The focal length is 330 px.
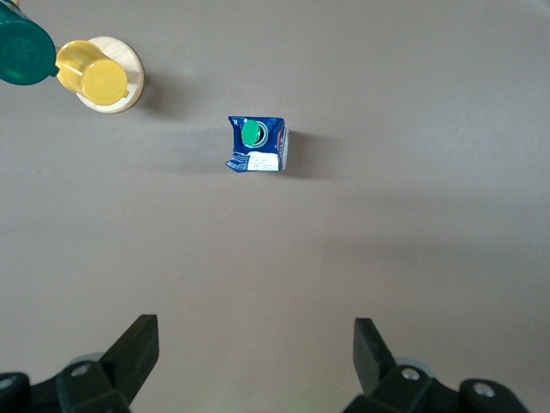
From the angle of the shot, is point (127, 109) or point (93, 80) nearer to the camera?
point (93, 80)

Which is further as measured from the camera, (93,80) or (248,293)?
(248,293)

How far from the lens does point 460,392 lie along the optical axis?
101mm

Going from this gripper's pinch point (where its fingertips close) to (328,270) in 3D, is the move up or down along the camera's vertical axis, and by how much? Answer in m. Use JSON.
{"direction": "down", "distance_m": 0.054}

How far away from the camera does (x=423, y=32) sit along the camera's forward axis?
0.57m

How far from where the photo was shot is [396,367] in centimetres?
11.2

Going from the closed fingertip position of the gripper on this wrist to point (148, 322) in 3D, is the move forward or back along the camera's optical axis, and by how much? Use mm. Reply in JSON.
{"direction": "back", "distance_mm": 24}

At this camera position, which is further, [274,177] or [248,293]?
[248,293]

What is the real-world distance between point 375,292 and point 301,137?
0.33 metres

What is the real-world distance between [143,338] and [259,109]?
521 millimetres

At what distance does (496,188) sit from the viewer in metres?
0.60

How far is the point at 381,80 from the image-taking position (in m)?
0.58

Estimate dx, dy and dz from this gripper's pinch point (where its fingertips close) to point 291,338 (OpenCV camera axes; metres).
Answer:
(0.039, 0.197, 0.507)

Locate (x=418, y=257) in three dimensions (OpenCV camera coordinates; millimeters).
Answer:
(267, 90, 632)

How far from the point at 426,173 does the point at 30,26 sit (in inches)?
23.61

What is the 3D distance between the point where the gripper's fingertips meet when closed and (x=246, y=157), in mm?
286

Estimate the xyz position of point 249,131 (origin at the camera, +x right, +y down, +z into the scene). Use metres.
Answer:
(-0.034, -0.097, 0.409)

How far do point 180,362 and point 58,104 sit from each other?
1.835 ft

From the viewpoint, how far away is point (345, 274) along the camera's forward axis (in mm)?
644

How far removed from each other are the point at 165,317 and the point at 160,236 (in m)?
0.17

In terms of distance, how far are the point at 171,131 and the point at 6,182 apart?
0.35 metres

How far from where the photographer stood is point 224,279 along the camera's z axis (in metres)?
0.66

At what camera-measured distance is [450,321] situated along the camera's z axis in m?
0.65

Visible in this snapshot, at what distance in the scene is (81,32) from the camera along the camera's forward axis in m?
0.59

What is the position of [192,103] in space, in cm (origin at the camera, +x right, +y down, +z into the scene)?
(-15.4, -19.3, 60.4)
